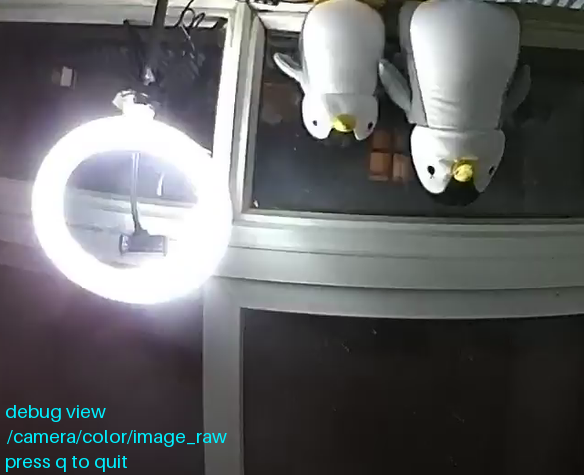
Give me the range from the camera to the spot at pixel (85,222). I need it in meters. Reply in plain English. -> That's 0.837m.
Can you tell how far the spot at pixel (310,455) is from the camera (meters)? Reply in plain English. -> I'd estimate 0.872m.
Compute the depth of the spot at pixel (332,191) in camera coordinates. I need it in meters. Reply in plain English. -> Maybe 0.879m.
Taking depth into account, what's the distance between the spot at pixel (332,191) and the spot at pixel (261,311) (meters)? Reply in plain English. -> My estimate is 0.220m.
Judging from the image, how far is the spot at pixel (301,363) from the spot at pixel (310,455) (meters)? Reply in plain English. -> Roughly 0.162m in a straight line.
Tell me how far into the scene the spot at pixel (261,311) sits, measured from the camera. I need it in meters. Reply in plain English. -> Close to 0.870m.
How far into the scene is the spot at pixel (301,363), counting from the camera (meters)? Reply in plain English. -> Roughly 0.867m from the viewpoint.
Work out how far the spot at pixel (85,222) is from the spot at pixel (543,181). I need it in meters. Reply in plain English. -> Around 0.732m.
